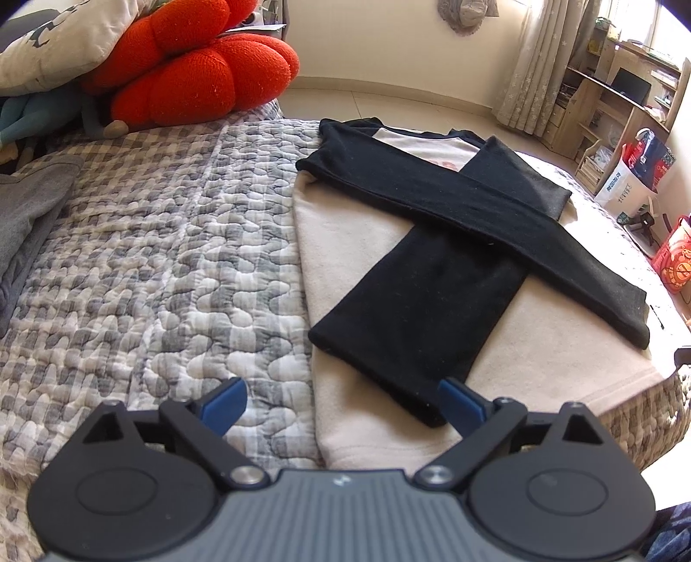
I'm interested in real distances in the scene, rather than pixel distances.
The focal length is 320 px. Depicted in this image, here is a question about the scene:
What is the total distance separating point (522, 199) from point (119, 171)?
510 millimetres

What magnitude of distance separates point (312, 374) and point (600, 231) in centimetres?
44.8

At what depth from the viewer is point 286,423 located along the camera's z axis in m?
0.156

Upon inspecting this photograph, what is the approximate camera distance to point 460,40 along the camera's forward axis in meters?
1.556

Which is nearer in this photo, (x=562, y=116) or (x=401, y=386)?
(x=401, y=386)

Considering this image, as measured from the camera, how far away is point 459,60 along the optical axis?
1.687 metres

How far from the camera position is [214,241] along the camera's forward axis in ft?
0.770

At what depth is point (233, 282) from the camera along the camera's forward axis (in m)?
0.211

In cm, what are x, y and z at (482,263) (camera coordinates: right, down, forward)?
(11.2, -3.3, 23.7)

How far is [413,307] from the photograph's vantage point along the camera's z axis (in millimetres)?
200

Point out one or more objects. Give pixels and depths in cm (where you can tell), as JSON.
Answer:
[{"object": "grey checked quilt", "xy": [151, 259], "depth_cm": 23.3}, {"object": "cream sweatshirt", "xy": [539, 346], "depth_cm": 20.0}, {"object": "grey garment", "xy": [26, 215]}, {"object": "white pillow", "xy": [56, 39]}]

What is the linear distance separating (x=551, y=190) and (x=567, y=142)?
7.405 feet

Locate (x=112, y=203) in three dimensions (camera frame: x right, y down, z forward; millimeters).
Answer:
(-254, -112, 280)

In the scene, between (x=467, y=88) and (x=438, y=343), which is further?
(x=467, y=88)

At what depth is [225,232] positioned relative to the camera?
0.243 metres

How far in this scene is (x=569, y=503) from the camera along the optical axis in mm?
42

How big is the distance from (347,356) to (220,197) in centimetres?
20.2

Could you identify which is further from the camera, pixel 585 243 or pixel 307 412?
pixel 585 243
